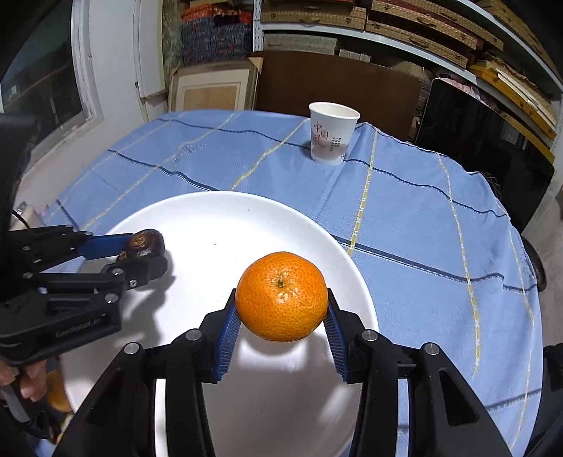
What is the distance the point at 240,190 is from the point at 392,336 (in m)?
0.23

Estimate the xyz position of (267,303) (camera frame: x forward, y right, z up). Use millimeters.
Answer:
(90, -7, -27)

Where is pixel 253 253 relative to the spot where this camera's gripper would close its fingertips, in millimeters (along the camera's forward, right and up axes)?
(59, -27, 24)

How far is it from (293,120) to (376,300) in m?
0.39

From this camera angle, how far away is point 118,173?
0.29 meters

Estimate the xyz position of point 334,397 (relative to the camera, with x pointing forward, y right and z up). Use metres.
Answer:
(0.109, 0.033, -0.100)

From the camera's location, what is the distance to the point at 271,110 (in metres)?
1.03

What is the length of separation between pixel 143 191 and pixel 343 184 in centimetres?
28.1

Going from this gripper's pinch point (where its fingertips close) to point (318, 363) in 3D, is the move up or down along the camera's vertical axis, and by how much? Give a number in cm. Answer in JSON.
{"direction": "down", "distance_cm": 4.9}

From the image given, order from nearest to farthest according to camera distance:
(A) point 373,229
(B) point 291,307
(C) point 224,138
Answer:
(B) point 291,307, (A) point 373,229, (C) point 224,138

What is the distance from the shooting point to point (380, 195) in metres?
0.27

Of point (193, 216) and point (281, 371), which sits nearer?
point (281, 371)

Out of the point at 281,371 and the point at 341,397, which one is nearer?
the point at 341,397

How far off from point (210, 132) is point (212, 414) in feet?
1.43

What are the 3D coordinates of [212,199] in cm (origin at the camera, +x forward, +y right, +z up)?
(19.7, -6.8, 3.8)

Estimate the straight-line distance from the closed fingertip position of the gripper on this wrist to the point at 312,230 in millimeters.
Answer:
68

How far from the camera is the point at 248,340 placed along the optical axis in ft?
0.47

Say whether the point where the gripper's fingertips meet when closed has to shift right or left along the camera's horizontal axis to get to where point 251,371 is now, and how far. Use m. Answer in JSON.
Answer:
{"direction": "left", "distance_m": 0.023}

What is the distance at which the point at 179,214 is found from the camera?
192 mm

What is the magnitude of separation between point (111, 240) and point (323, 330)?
0.18 metres

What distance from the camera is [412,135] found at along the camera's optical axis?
0.87m

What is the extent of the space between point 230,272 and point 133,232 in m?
0.11

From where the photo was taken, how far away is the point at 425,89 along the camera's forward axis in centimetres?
67.9

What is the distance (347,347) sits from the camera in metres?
0.07

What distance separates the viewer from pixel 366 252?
0.682 feet

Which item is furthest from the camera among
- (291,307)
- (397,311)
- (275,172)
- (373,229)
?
(275,172)

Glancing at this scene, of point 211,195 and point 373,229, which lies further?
point 373,229
